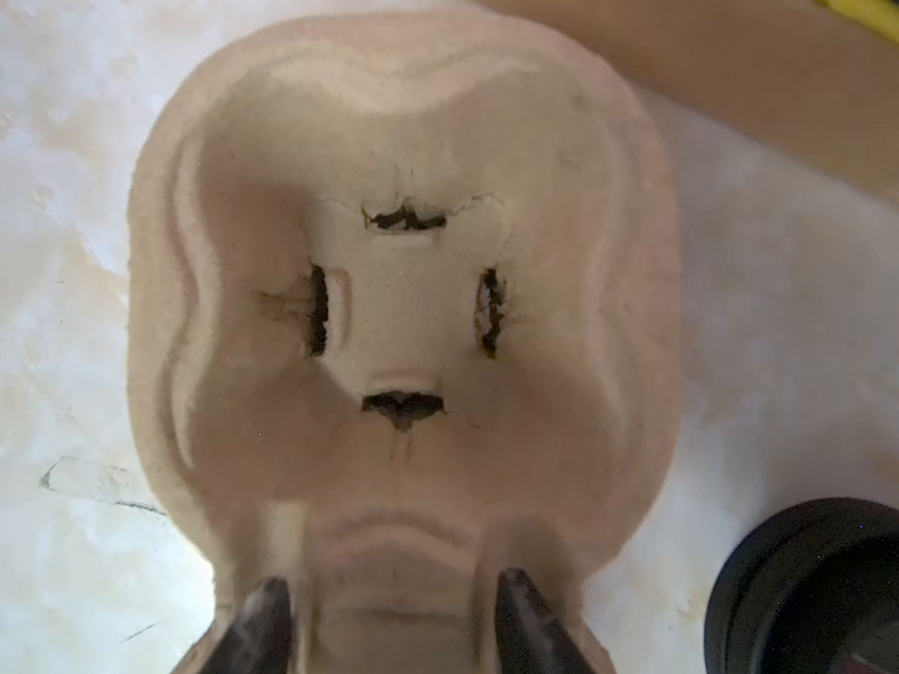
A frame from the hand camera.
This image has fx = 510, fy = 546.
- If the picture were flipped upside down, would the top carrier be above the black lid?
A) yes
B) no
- B)
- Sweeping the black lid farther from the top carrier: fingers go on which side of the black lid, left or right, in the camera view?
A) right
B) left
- B)
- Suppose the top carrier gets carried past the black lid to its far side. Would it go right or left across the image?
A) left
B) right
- B)
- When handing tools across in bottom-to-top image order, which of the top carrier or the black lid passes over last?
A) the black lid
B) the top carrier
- B)
